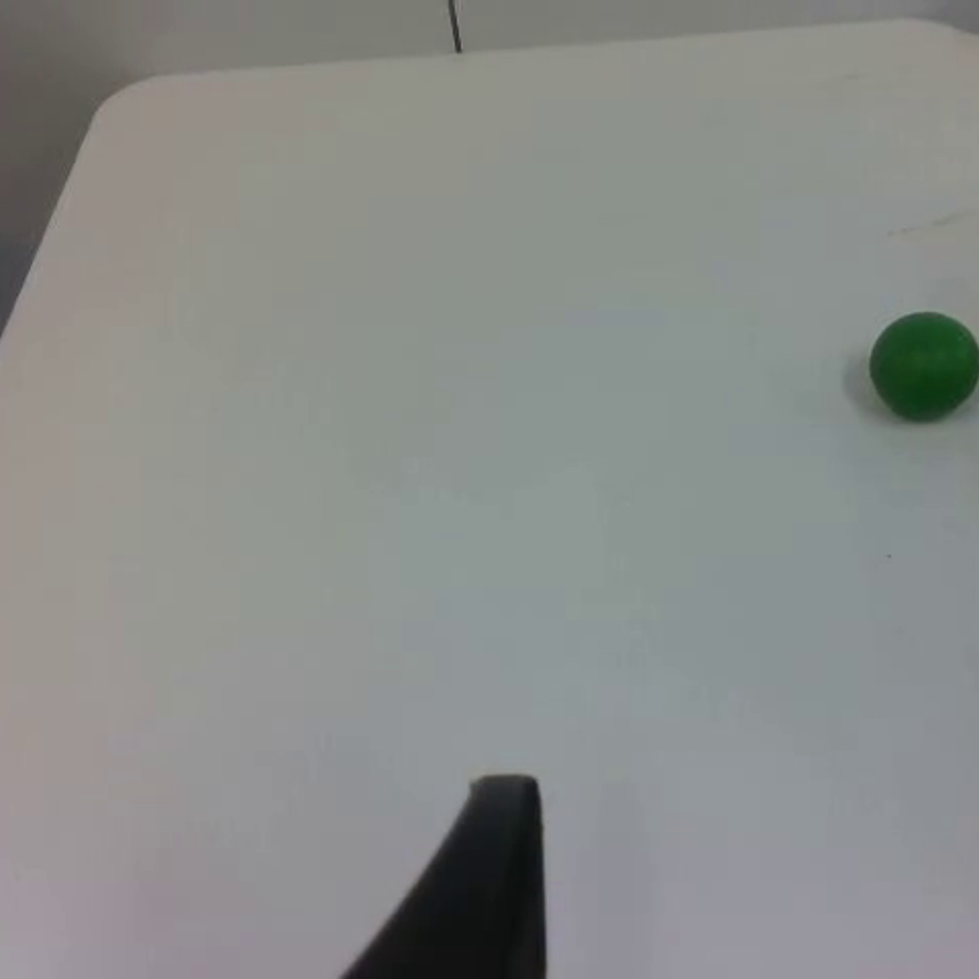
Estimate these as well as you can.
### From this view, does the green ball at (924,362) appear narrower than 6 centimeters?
yep

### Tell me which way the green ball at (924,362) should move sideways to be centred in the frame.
left

